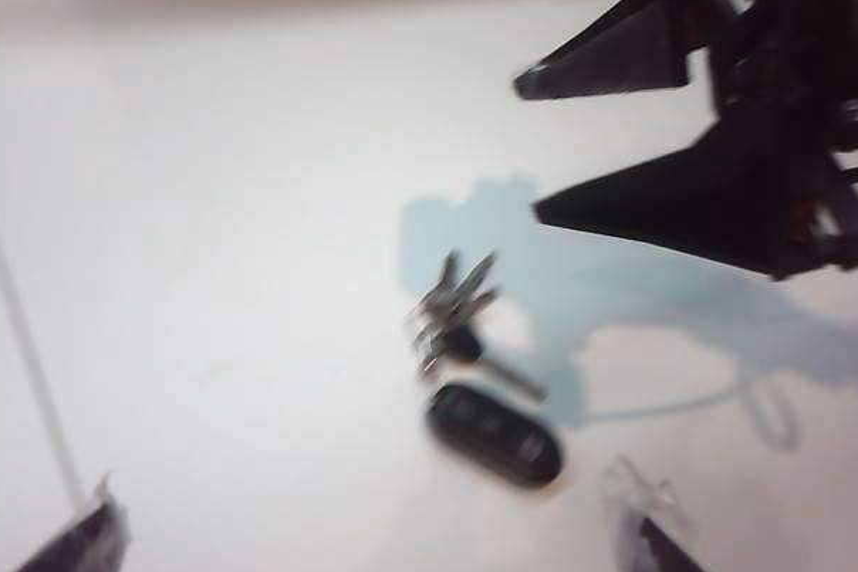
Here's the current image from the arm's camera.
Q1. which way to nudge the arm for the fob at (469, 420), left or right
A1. Right

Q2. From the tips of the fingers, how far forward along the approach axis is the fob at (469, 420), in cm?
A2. 17 centimeters

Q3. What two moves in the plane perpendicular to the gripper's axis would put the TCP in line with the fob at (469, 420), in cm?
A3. Right 3 centimeters, down 13 centimeters

